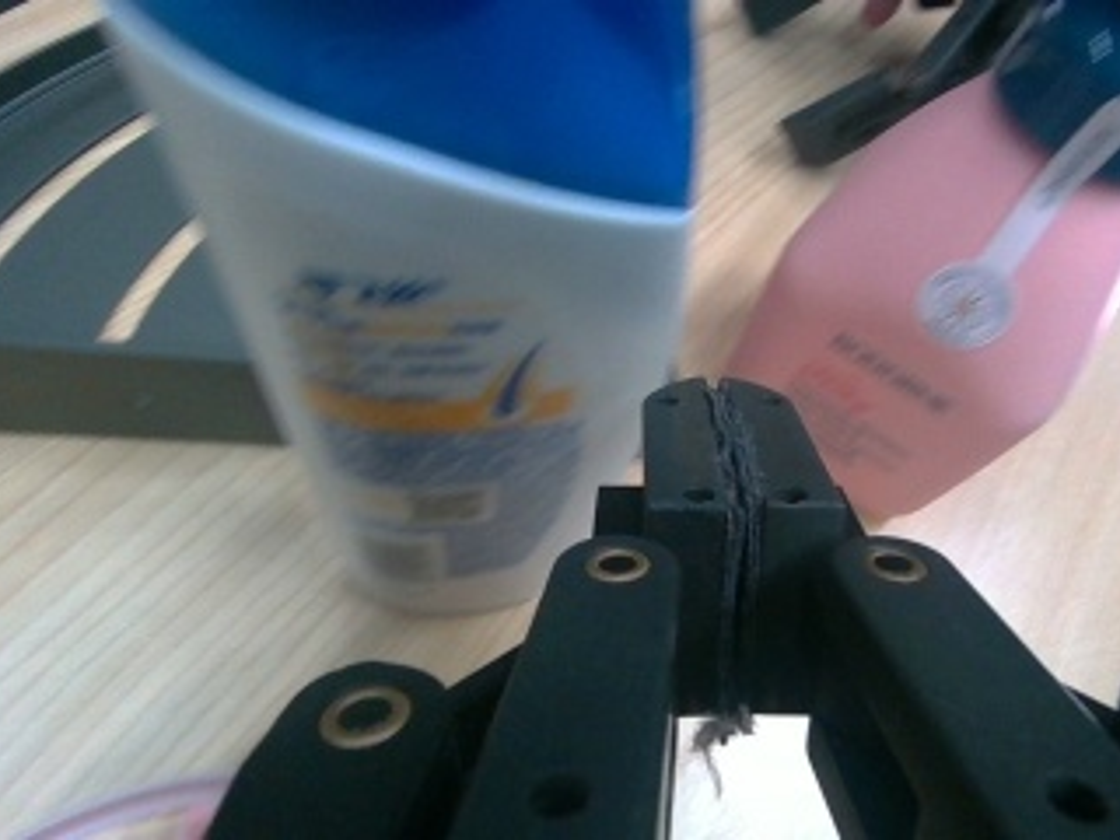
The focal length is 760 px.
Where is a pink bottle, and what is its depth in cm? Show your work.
Location: (946, 285)
Edge pixels: (889, 135), (1111, 312)
Size in pixels = sqrt((1111 - 889)**2 + (312 - 135)**2) = 284 px
Physical size ~ 5.8 cm
Depth = focal length * physical size / size in pixels = 760 * 5.8 / 284 = 15.5 cm
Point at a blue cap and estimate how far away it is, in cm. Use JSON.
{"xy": [1107, 47], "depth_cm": 12.4}
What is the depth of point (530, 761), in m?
0.05
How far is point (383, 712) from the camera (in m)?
0.06
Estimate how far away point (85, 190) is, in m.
0.22
